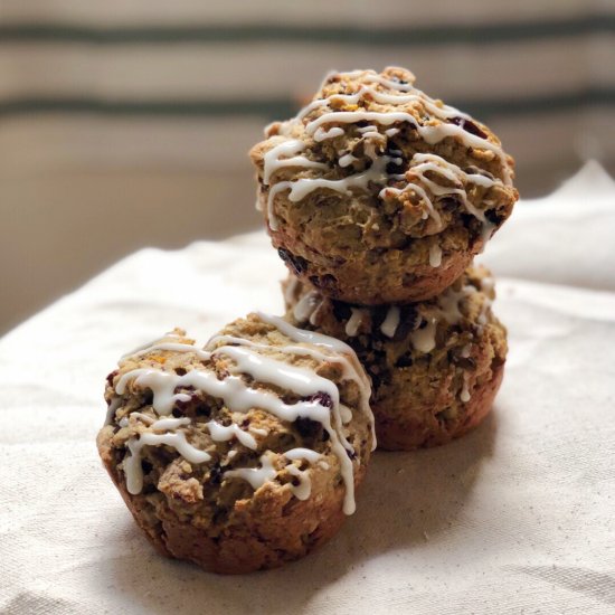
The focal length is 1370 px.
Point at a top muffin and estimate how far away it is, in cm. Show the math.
Location: (380, 189)
Edges: (257, 176), (514, 200)
Apparent size = √((514 - 257)² + (200 - 176)²) = 258 px
True size ≈ 7.4 cm
Depth = focal length · true size / apparent size = 1370 · 7.4 / 258 = 39.3 cm
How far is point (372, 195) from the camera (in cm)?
38.6
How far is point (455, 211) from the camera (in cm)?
38.9
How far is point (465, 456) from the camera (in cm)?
42.7
